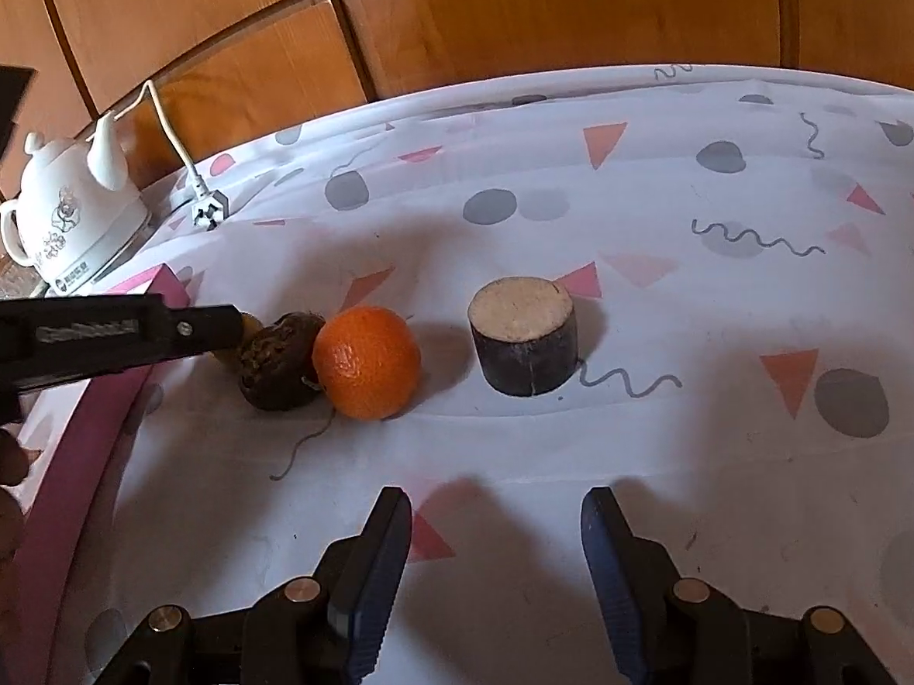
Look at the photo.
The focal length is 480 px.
Is the left half of the image free of the dark round fruit at pixel 274,363?
No.
In a horizontally flipped copy of this photo, which side would the dark cut cylinder at pixel 525,332 be on compared with the dark round fruit at pixel 274,363, right or left?
Left.
